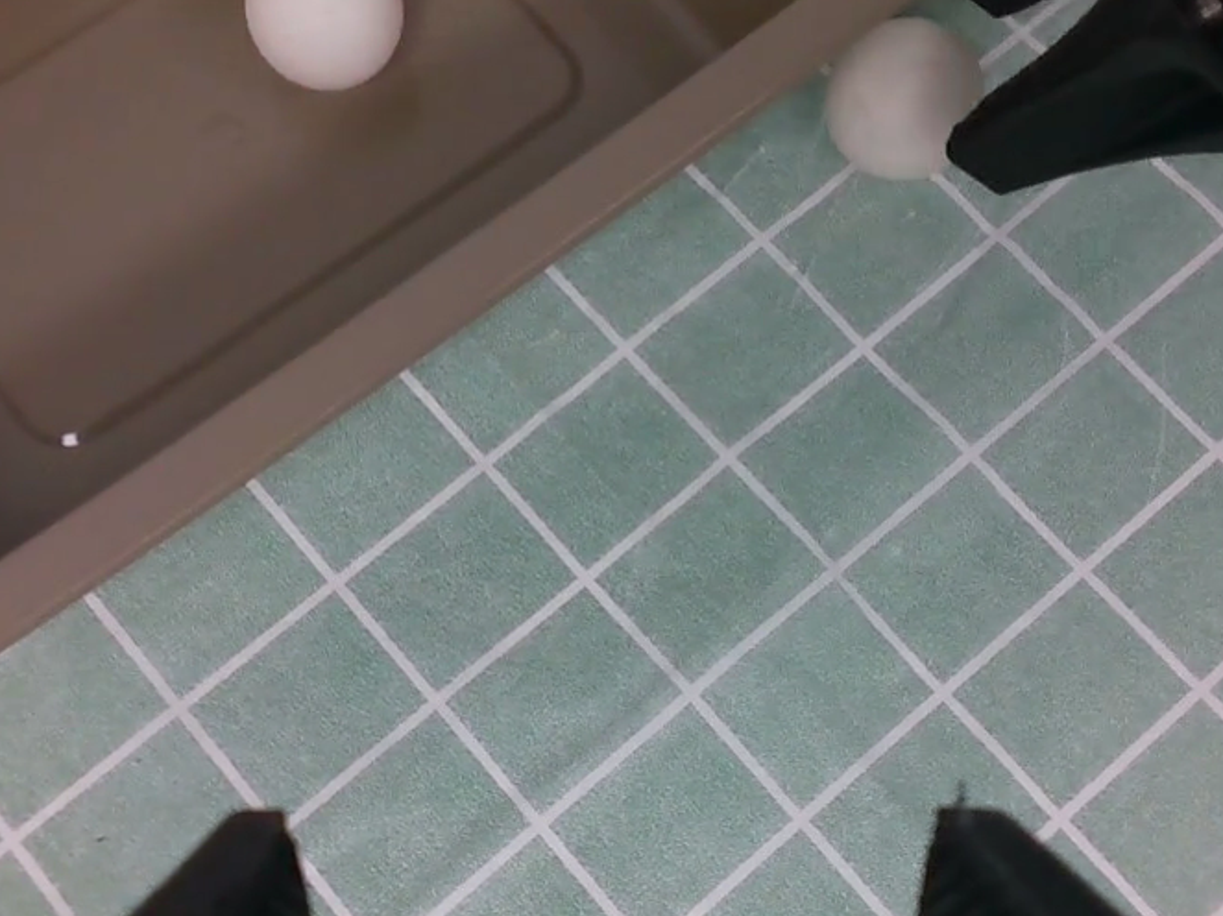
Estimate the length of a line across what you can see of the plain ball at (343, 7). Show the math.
Real span ~ 4.0 cm
Endpoints: (246, 7), (403, 7)
Apparent span = 403 - 246 = 157 px
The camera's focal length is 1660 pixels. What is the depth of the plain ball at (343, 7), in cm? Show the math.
Depth = focal length * real span / apparent span = 1660 * 4.0 / 157 = 42.3 cm
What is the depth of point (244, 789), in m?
0.392
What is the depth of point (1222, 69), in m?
0.336
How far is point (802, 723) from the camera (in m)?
0.397
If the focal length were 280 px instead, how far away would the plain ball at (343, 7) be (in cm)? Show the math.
Depth = focal length * real span / apparent span = 280 * 4.0 / 157 = 7.1 cm
